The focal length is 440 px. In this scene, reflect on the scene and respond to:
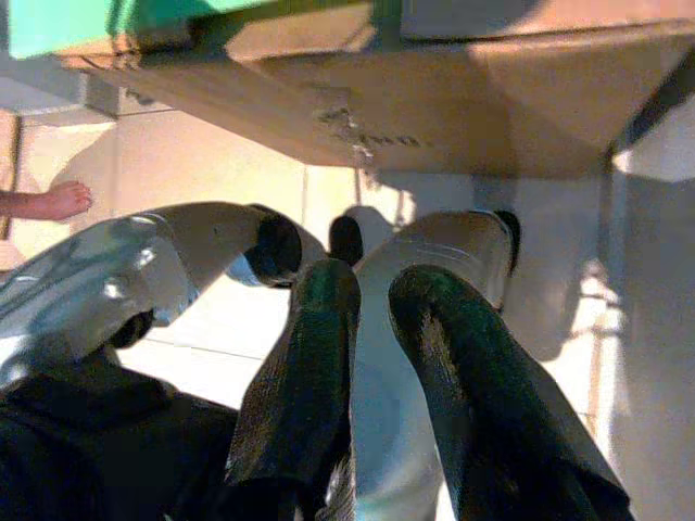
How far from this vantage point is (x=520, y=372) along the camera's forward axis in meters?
0.064

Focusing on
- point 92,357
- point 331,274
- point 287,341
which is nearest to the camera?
point 287,341

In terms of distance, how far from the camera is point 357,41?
0.960 ft

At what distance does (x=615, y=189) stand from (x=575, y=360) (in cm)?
23.4

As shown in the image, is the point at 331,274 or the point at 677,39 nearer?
the point at 331,274

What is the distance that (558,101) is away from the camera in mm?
318

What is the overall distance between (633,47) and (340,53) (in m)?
0.176

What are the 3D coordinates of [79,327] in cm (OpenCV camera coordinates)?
(-15.8, 4.1, 25.6)

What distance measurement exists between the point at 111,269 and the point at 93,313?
0.029 m

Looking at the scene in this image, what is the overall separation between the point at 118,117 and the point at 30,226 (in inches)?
14.82

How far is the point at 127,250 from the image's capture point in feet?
0.962

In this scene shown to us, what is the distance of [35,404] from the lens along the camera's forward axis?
0.198 meters

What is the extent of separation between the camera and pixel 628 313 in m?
0.528

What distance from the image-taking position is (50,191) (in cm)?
97.3

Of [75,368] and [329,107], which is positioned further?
[329,107]

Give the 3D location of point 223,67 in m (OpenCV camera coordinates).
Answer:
(-0.103, -0.154, 0.356)

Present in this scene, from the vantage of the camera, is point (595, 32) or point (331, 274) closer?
point (331, 274)

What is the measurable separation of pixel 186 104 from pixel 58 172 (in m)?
0.744

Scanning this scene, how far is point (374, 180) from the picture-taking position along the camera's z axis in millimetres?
697

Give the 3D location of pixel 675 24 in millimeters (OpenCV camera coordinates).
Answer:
(165, -118, 223)

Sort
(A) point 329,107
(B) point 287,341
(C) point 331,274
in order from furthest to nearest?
(A) point 329,107 → (C) point 331,274 → (B) point 287,341

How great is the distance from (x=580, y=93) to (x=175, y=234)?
1.009ft

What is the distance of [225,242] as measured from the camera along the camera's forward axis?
394 millimetres
